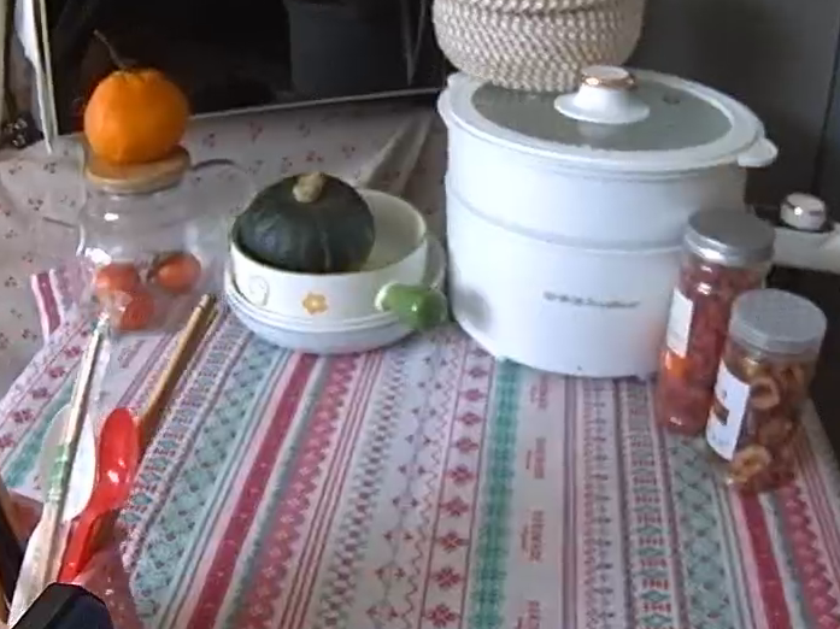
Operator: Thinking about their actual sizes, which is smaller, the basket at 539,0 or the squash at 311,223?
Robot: The squash.
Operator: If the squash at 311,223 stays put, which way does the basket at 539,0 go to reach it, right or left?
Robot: Left.
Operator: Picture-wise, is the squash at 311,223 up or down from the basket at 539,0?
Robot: Down.
